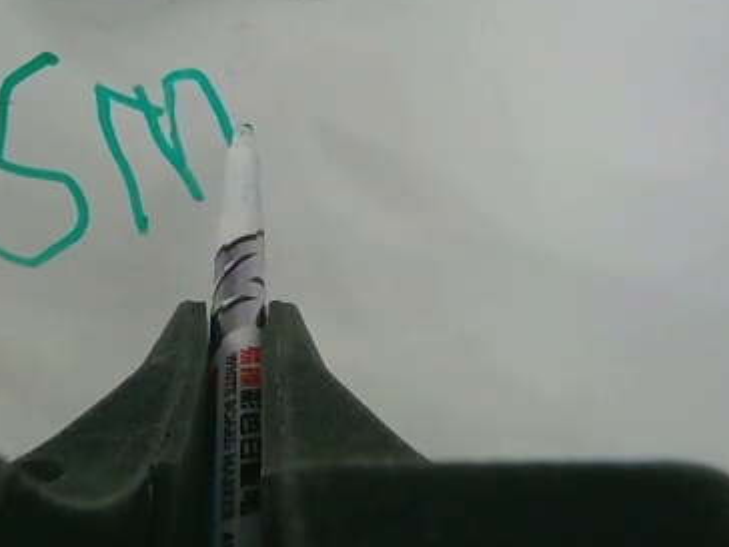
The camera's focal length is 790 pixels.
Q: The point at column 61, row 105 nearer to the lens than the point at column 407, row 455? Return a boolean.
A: False
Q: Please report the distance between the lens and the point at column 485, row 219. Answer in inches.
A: 8.9 inches
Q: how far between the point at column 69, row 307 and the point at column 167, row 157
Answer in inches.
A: 2.5 inches
